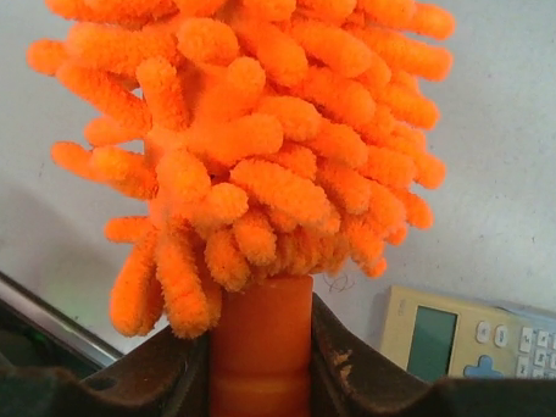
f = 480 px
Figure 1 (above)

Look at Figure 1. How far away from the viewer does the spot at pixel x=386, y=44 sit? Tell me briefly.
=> Approximately 10.3 centimeters.
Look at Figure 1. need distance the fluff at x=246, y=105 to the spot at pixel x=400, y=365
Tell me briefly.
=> About 21.5 centimeters apart.
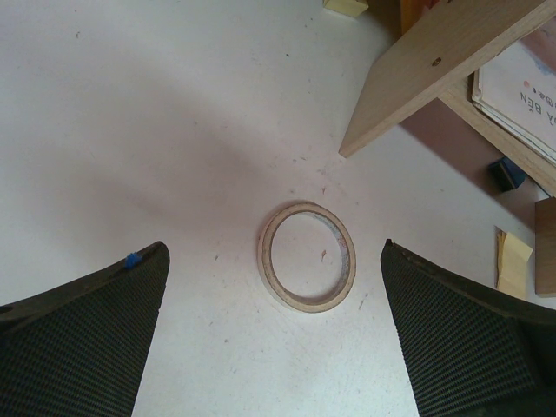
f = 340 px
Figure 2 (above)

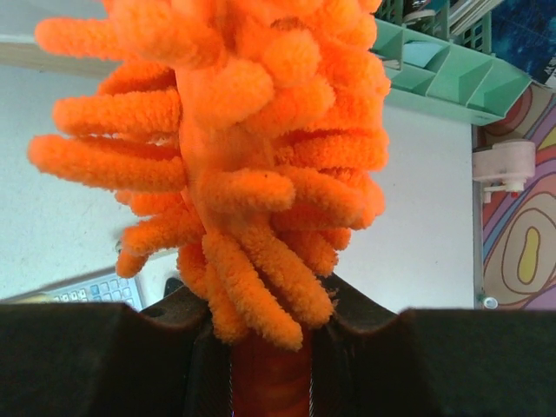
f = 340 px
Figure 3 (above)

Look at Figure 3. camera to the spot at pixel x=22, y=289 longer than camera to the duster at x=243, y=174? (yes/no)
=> yes
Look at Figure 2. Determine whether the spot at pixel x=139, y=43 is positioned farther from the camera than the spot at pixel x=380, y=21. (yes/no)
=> no
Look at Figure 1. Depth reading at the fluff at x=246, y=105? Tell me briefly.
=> The fluff at x=246, y=105 sits about 8.9 centimeters away.
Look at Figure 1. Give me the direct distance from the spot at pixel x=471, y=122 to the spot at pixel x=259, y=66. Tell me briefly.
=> approx 26.0 centimeters
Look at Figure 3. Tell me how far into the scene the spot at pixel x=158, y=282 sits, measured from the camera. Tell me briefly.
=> That's 42.6 centimeters.
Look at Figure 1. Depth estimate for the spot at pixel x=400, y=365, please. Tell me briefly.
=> It's about 26.2 centimeters away.
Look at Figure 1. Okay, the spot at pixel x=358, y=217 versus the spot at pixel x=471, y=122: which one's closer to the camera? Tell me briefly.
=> Looks like the spot at pixel x=358, y=217.
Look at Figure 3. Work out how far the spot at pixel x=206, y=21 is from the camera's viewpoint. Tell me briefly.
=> Looks like 6.2 centimeters.
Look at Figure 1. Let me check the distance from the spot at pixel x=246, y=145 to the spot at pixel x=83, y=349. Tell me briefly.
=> Just about 23.7 centimeters.
